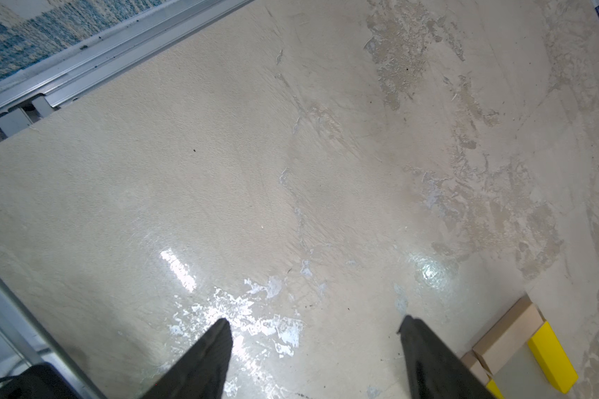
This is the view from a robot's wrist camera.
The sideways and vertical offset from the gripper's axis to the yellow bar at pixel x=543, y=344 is 10.4 inches to the right and 7.4 inches down.
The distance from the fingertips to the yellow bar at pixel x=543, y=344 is 13.6 inches.
